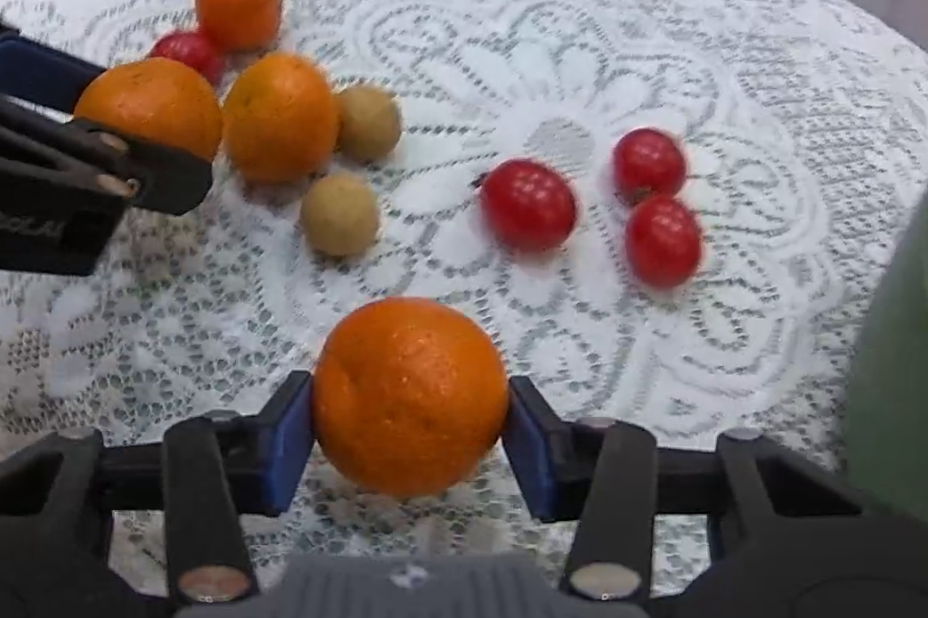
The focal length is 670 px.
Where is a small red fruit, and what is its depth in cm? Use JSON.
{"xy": [661, 238], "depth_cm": 21.7}
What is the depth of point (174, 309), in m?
0.207
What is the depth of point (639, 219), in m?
0.224
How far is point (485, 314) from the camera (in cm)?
21.7
